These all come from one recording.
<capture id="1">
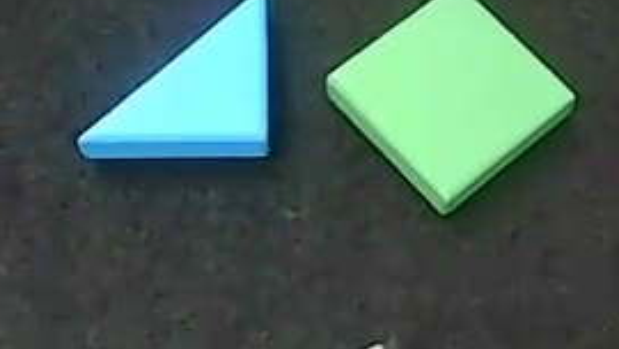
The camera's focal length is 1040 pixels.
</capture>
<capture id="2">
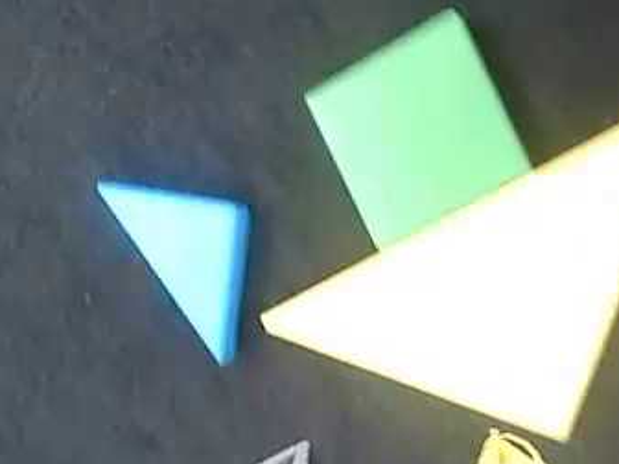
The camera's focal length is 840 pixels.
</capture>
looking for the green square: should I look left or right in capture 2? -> right
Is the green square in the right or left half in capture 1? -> right
